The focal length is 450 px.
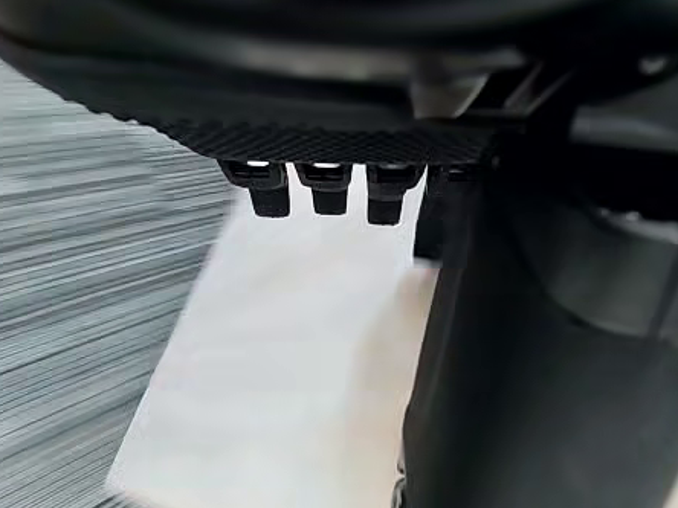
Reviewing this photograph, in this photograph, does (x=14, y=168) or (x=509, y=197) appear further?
(x=14, y=168)

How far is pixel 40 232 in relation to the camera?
613mm

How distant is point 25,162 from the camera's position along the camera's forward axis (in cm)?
62.8

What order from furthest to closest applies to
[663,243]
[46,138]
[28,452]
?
1. [46,138]
2. [28,452]
3. [663,243]

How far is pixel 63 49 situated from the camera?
0.052 metres

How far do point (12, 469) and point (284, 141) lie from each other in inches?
24.84

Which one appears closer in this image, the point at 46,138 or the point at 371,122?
the point at 371,122

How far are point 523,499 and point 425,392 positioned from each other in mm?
17

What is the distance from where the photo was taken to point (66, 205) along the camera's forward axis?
0.641 m

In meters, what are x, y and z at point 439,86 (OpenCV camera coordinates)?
(0.011, -0.019, 0.052)

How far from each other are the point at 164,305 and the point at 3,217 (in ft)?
0.706

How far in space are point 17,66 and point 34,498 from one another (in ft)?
2.075

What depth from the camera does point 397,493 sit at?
0.066 metres

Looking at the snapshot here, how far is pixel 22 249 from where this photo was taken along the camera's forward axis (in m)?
0.595

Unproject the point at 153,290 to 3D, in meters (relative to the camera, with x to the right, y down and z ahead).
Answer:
(-0.267, 0.054, 0.673)

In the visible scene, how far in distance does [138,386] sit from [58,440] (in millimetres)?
105

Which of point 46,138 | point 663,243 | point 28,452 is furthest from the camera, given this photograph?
point 46,138

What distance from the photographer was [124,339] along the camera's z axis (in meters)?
0.629

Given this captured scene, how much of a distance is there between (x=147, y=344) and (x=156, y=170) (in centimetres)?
26.8

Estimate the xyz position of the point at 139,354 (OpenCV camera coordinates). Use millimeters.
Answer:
(-273, 139, 634)

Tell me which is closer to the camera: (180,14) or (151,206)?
(180,14)

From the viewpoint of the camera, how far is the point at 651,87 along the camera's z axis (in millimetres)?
48

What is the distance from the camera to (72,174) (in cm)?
65.7
